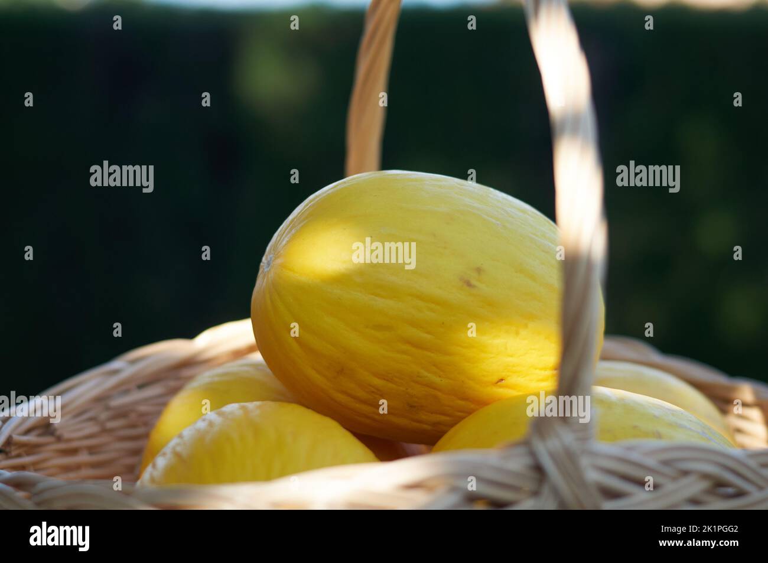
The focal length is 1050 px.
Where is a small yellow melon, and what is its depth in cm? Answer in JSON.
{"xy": [605, 410], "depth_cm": 61.4}
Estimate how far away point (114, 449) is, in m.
0.79
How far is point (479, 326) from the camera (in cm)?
62.5
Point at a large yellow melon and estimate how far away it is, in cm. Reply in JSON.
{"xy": [411, 303], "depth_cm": 62.5}
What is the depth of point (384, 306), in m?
0.63
